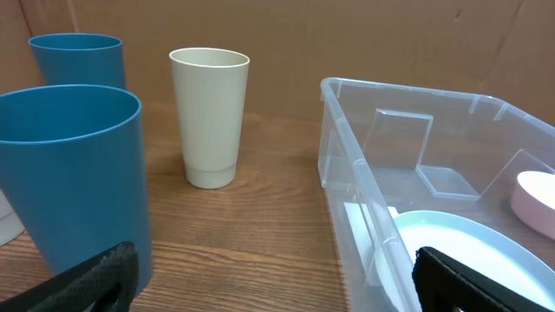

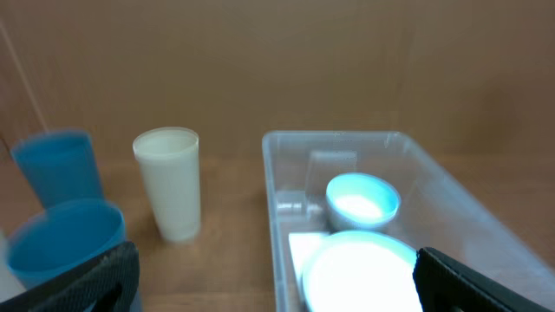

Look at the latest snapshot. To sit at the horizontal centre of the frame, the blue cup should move right.
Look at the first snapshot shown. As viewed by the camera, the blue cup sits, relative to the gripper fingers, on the left.
